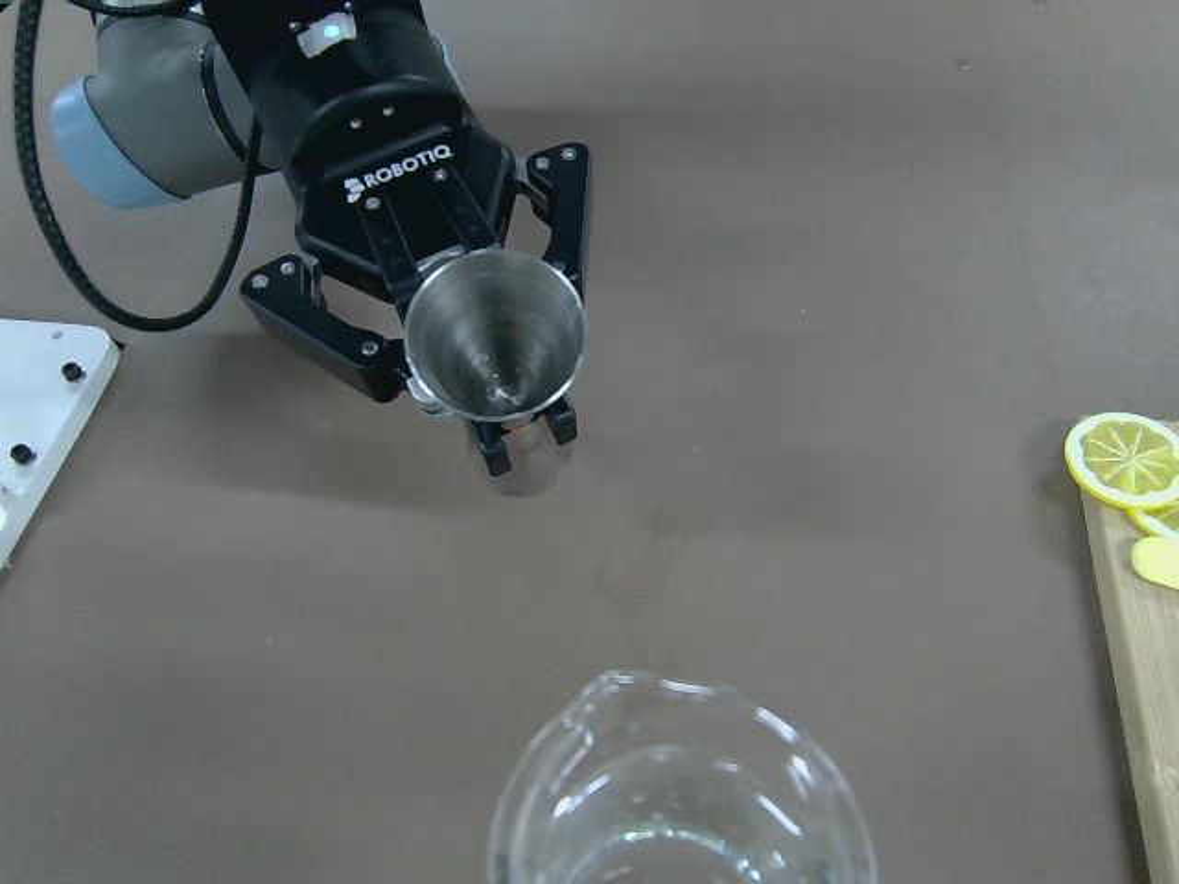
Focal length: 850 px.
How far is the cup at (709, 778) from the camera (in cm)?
38.0
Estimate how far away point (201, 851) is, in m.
0.379
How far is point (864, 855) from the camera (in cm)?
36.0
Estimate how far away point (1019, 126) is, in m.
0.608
